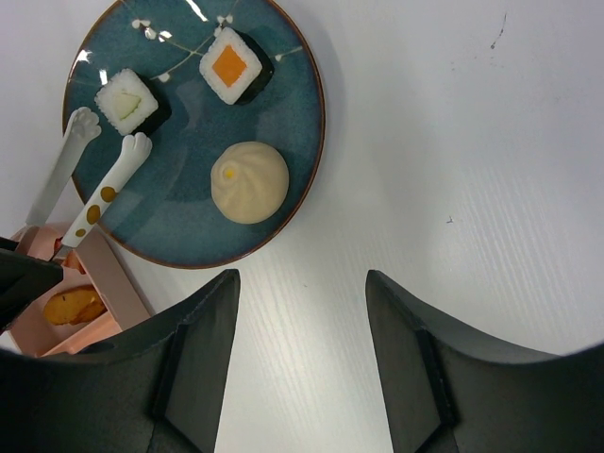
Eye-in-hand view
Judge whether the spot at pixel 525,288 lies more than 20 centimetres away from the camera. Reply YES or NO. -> YES.
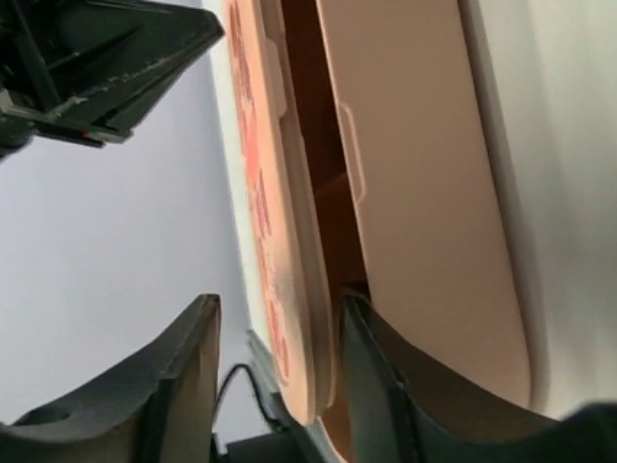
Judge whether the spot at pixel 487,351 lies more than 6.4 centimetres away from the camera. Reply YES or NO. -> YES.
